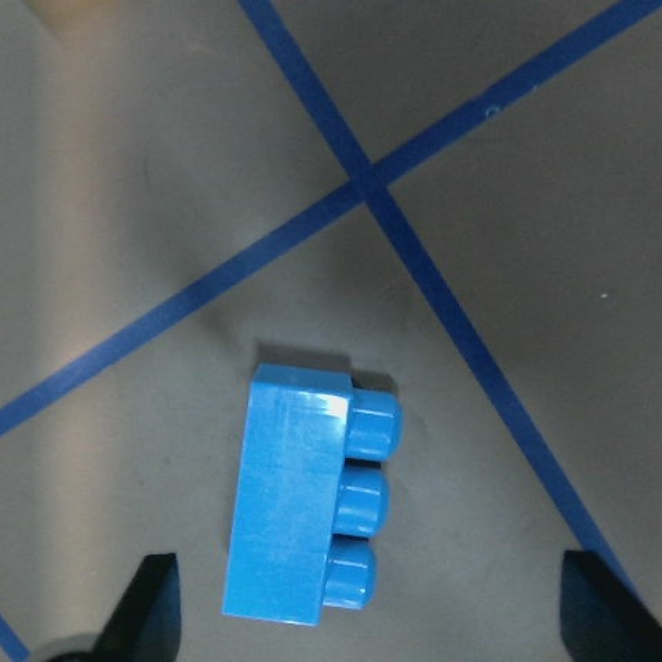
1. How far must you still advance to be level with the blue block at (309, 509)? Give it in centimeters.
About 7.4 centimetres along the axis.
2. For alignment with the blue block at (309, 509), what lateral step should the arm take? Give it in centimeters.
1.8 centimetres to the left.
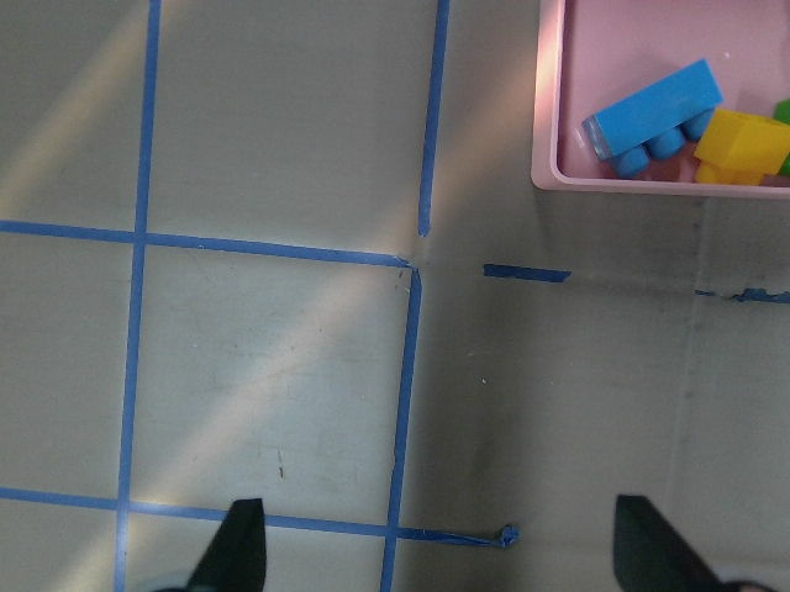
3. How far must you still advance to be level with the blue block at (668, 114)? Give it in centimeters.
About 30.7 centimetres along the axis.
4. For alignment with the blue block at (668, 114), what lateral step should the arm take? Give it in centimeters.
20.0 centimetres to the right.
